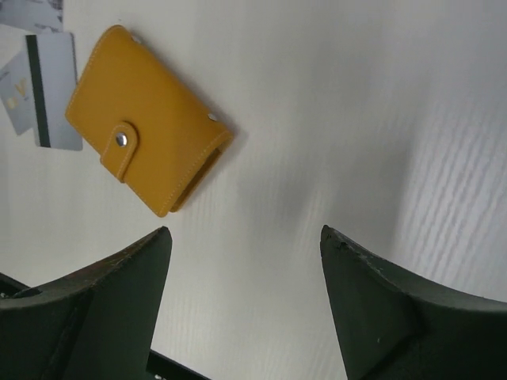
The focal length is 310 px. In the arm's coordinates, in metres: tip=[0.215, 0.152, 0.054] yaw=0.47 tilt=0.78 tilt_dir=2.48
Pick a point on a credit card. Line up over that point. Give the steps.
Credit card: at (17, 96)
Going straight down, the gripper lands at: (274, 213)
Offset right in the image ≈ -0.225 m
Offset up in the image ≈ 0.077 m
Image right, in the arm's axes = (cos(yaw), sin(yaw)) = (cos(0.47), sin(0.47)) = (0.892, 0.453)
Image up, in the arm's axes = (-sin(yaw), cos(yaw)) = (-0.453, 0.892)
Move = offset right × image right + offset up × image up = -0.225 × (0.892, 0.453) + 0.077 × (-0.453, 0.892) = (-0.236, -0.033) m
New position = tip + move = (0.215, 0.152) + (-0.236, -0.033) = (-0.021, 0.119) m
Distance to move = √((-0.236)² + (-0.033)²) = 0.238 m
Lined up to begin with (within 0.02 m)? 0.238 ≥ 0.02, so no
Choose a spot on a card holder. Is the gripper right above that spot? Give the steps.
Card holder: at (155, 136)
Going straight down, the gripper lands at: (274, 213)
Offset right in the image ≈ -0.071 m
Offset up in the image ≈ 0.046 m
Image right, in the arm's axes = (cos(yaw), sin(yaw)) = (cos(0.47), sin(0.47)) = (0.892, 0.453)
Image up, in the arm's axes = (-sin(yaw), cos(yaw)) = (-0.453, 0.892)
Move = offset right × image right + offset up × image up = -0.071 × (0.892, 0.453) + 0.046 × (-0.453, 0.892) = (-0.084, 0.009) m
New position = tip + move = (0.215, 0.152) + (-0.084, 0.009) = (0.131, 0.161) m
Distance to move = √((-0.084)² + 0.009²) = 0.084 m
Lined up (within 0.02 m)? 0.084 ≥ 0.02, so no
